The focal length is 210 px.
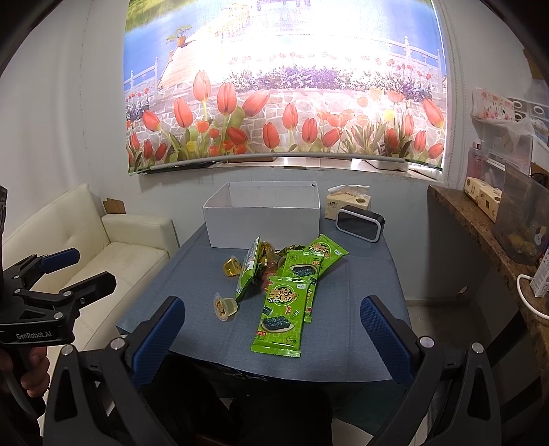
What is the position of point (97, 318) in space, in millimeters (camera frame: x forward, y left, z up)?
(614, 727, -343)

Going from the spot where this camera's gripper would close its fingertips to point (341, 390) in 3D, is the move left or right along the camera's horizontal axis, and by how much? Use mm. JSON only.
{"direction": "right", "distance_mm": 116}

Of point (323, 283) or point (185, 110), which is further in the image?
point (185, 110)

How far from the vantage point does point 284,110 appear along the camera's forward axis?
66.6 cm

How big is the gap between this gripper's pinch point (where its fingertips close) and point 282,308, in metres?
0.238

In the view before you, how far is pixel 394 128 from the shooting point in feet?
2.066

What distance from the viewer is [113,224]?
109.8cm

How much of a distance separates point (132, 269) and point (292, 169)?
2.962ft

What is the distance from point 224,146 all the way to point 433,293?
1.325 m

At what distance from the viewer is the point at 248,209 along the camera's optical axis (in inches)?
19.32

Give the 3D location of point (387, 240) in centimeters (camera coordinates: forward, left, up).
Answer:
(84.0, -51.8, -1.7)

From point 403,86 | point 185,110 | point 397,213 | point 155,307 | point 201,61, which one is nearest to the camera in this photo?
point 155,307

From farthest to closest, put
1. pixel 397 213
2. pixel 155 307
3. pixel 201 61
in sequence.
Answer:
pixel 397 213
pixel 201 61
pixel 155 307

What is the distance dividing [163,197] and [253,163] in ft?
1.727

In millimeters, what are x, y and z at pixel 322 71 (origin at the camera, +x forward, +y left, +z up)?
(556, -182, 580)

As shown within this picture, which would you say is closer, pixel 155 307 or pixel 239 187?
pixel 155 307

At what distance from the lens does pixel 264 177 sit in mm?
838

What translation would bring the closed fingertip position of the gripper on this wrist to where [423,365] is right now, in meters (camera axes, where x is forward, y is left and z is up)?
(-0.080, -0.053, -0.009)

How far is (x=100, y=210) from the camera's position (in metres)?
1.138

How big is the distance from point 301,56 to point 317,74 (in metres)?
0.089

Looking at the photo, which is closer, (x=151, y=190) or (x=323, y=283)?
(x=323, y=283)

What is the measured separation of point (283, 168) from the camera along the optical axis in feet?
2.627

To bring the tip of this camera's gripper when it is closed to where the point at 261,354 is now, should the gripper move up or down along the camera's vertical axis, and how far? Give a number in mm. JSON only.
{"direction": "down", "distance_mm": 153}

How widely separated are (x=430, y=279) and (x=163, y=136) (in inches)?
58.94

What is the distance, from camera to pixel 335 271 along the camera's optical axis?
46.1 cm

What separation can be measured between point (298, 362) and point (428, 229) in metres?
0.845

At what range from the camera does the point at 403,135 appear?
0.637 metres
